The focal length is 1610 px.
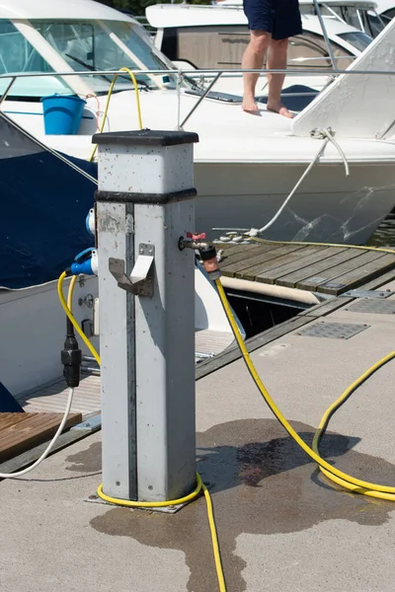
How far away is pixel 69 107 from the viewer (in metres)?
16.2

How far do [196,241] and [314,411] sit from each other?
2068mm

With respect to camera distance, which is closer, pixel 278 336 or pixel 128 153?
pixel 128 153

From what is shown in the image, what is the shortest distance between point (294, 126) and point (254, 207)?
921 millimetres

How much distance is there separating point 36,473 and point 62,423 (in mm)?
308

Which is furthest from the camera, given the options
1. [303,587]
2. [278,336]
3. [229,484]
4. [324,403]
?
[278,336]

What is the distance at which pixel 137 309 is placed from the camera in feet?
17.7

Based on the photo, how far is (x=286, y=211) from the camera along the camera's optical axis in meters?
16.3

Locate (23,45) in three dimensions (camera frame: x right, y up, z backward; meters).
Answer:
(-1.89, 2.72, -17.47)

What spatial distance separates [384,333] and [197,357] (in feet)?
4.51

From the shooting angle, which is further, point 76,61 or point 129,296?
point 76,61

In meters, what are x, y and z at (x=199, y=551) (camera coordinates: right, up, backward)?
(0.01, -0.81, -5.11)

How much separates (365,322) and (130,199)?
16.9ft

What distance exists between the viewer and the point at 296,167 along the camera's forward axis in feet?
51.6

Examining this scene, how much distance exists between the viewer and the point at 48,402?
942 cm

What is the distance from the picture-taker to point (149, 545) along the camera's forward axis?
518 cm

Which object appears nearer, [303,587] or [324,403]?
[303,587]

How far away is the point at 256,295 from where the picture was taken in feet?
41.5

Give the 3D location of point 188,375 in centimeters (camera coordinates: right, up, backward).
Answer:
(-3, -28, -561)

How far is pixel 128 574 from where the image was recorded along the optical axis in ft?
16.0

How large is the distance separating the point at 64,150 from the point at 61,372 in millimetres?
6111

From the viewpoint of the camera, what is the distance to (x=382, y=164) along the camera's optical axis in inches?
627

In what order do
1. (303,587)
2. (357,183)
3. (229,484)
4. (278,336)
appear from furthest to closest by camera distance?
(357,183), (278,336), (229,484), (303,587)
